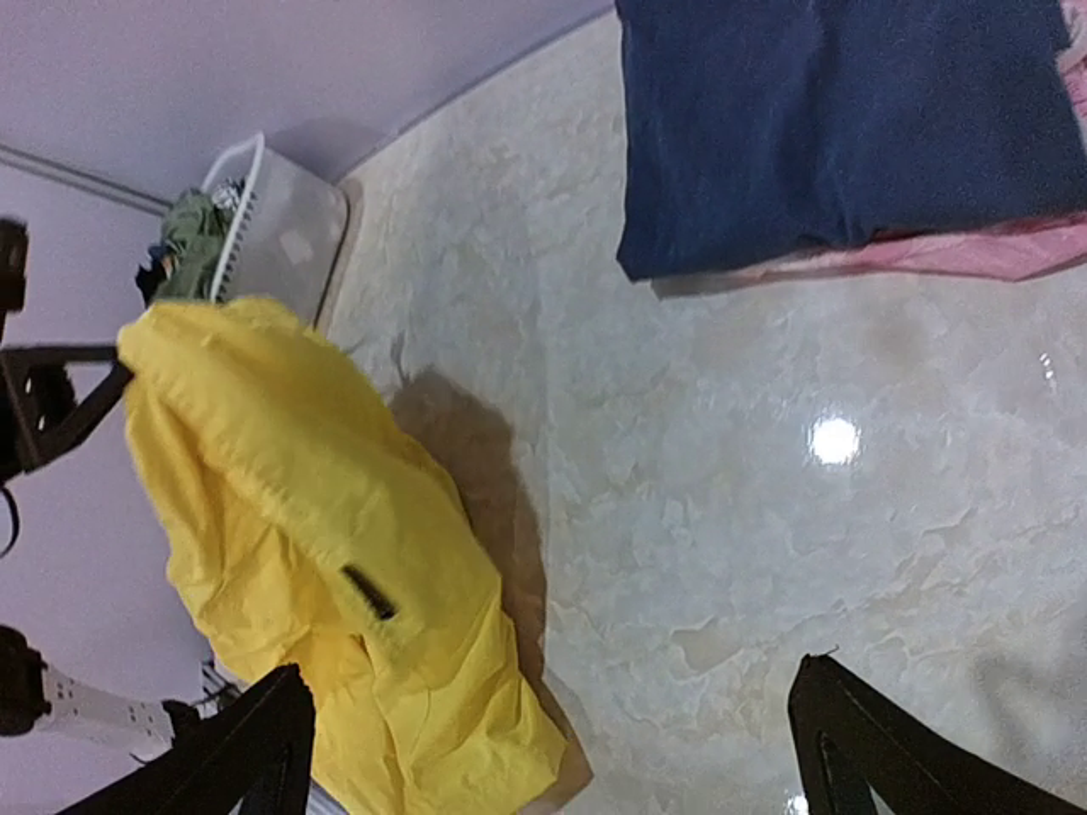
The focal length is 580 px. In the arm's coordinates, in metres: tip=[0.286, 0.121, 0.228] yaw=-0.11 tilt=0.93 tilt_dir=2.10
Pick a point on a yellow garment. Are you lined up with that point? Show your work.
Yellow garment: at (281, 474)
Where the gripper would land, going straight down: (828, 593)
Gap right in the picture ≈ -0.197 m
Gap up in the picture ≈ 0.066 m
Picture right, in the arm's axes = (cos(yaw), sin(yaw)) = (cos(-0.11), sin(-0.11)) = (0.994, -0.110)
Picture up, in the arm's axes = (-sin(yaw), cos(yaw)) = (0.110, 0.994)
Move = gap right * picture right + gap up * picture up = -0.197 * (0.994, -0.110) + 0.066 * (0.110, 0.994) = (-0.189, 0.087) m
New position = tip + move = (0.286, 0.121) + (-0.189, 0.087) = (0.097, 0.208) m
Distance to move = sqrt((-0.189)^2 + 0.087^2) = 0.208 m
Lined up (within 0.02 m)? 0.208 >= 0.02, so no
